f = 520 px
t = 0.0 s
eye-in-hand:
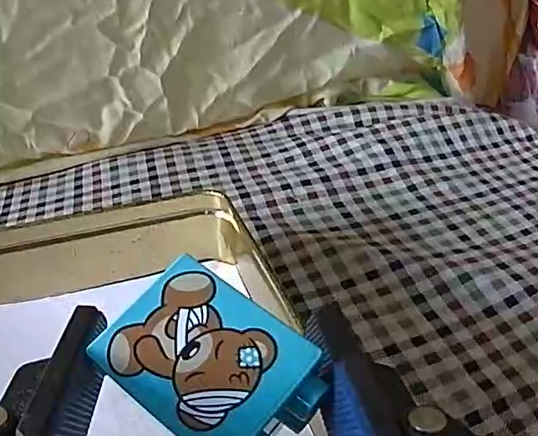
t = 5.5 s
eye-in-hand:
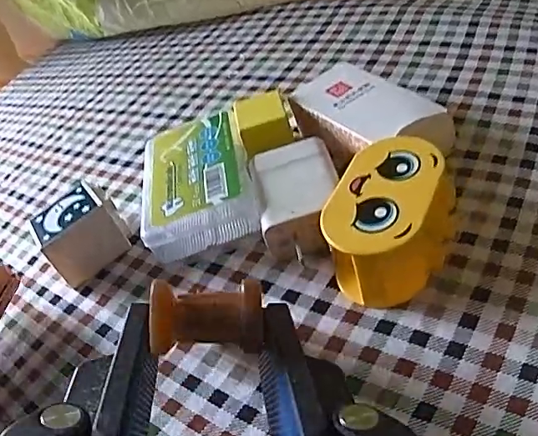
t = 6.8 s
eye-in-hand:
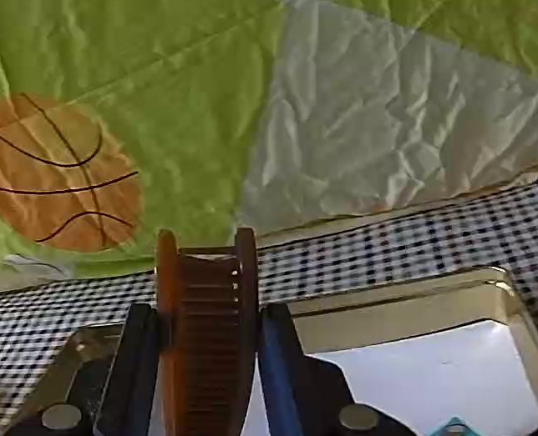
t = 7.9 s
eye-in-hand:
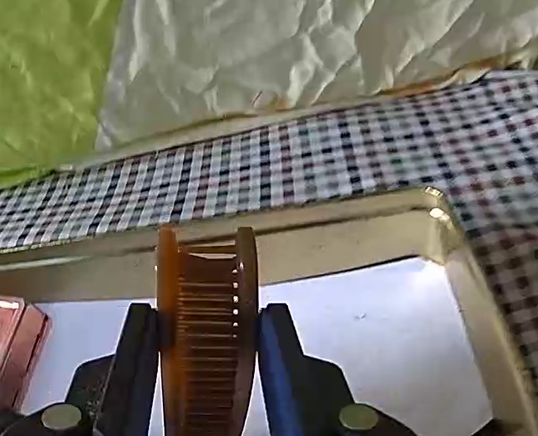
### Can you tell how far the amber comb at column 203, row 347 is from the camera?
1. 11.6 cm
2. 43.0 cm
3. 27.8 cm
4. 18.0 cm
1

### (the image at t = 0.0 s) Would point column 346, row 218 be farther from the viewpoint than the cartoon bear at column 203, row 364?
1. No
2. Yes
2

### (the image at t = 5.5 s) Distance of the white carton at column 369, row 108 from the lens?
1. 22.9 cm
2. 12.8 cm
1

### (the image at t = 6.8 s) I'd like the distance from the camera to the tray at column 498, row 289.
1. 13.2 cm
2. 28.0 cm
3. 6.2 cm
2

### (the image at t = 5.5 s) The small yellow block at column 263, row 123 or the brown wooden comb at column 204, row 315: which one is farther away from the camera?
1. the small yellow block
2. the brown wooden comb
1

